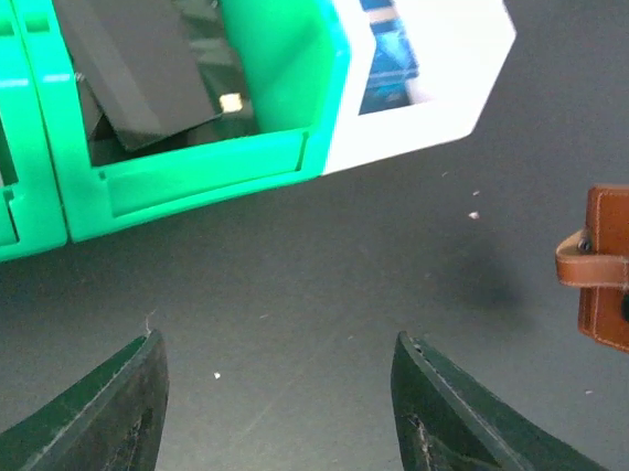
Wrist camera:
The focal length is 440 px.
**Question:** how much distance between gripper fingers and the green bin at [285, 32]
Answer in a sentence.
**Answer:** I'd put it at 6.2 inches.

